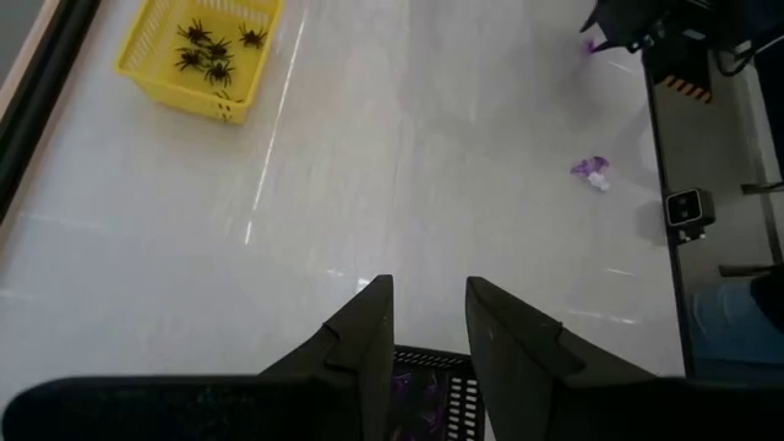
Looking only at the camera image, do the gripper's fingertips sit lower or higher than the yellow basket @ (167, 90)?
Lower
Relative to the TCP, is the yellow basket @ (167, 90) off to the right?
No
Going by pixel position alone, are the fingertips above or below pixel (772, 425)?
Above
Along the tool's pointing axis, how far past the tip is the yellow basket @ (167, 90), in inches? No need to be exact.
Approx. 11in
